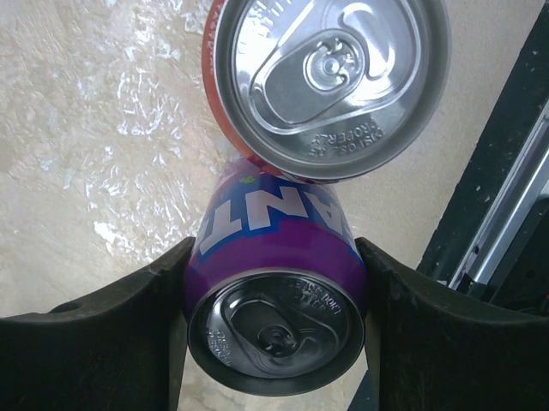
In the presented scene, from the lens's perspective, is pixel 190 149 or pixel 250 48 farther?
pixel 190 149

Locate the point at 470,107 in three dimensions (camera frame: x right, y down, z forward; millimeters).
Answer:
(109, -59, 191)

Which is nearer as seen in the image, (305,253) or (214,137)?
(305,253)

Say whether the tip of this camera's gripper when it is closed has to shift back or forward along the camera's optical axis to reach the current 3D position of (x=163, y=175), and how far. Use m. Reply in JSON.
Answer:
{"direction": "forward", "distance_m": 0.053}

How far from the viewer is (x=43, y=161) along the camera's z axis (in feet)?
0.654

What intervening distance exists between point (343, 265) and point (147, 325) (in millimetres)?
58

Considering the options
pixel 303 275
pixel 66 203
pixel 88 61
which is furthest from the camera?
pixel 66 203

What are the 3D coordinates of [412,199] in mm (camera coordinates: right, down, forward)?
(83, -6, 211)

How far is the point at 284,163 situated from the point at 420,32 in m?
0.041

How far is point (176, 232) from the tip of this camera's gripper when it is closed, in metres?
0.094

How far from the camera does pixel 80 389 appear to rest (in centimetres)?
6.4

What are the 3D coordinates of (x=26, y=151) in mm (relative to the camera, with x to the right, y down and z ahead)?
(-151, -35, 197)

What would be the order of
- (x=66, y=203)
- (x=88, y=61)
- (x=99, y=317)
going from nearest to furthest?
(x=99, y=317) → (x=88, y=61) → (x=66, y=203)

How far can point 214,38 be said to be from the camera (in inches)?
2.90

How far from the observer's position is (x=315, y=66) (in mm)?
73

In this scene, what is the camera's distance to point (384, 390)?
4.30 inches

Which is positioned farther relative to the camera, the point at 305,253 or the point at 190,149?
the point at 190,149

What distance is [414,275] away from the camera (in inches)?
3.99

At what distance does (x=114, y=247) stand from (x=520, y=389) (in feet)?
0.729

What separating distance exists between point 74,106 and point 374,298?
188 mm

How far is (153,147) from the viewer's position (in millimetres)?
197

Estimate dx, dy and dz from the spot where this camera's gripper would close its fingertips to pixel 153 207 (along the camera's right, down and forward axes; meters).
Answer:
(-0.078, -0.017, 0.061)

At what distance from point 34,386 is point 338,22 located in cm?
8.7

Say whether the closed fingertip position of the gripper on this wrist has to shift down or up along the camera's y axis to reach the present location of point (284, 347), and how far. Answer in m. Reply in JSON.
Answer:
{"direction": "down", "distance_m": 0.026}

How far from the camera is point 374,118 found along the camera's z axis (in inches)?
3.10

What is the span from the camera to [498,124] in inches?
7.74

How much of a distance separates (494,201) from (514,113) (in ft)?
0.190
